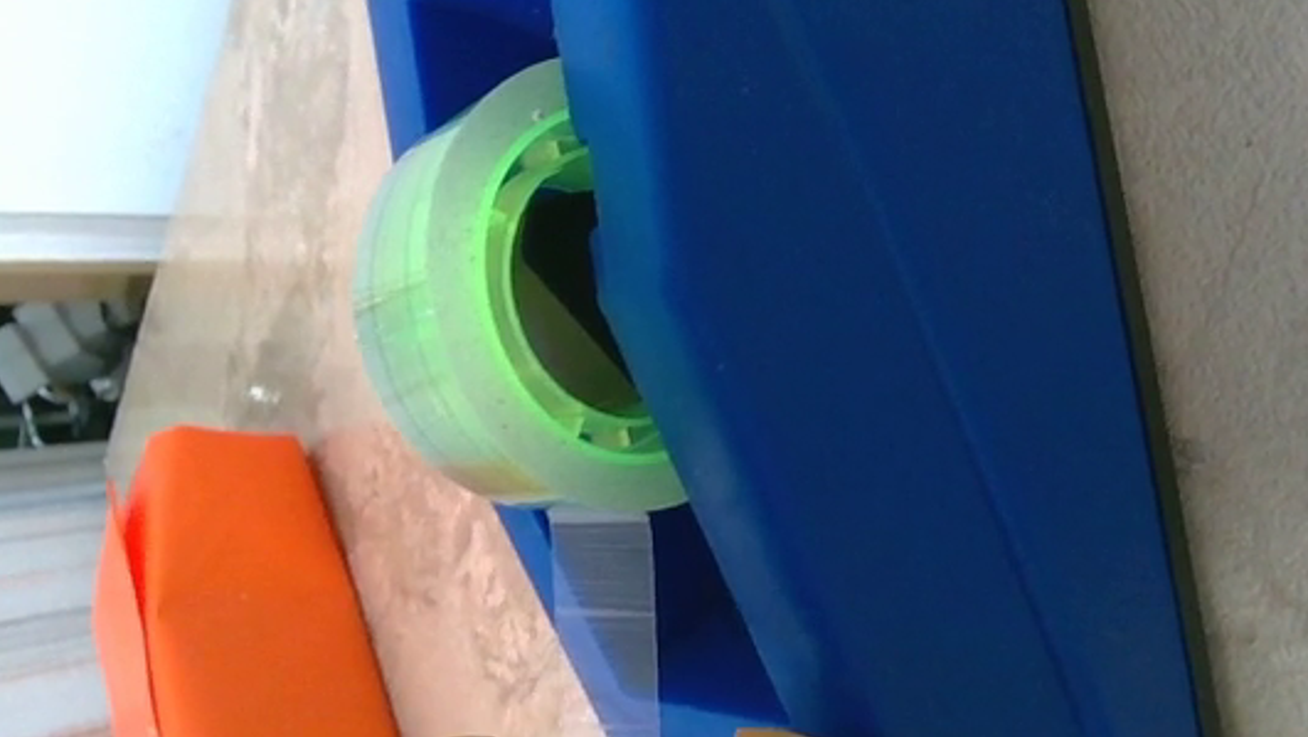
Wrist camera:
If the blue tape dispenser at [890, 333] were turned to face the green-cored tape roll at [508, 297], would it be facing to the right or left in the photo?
Left.

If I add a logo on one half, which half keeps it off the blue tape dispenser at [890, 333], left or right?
Left.

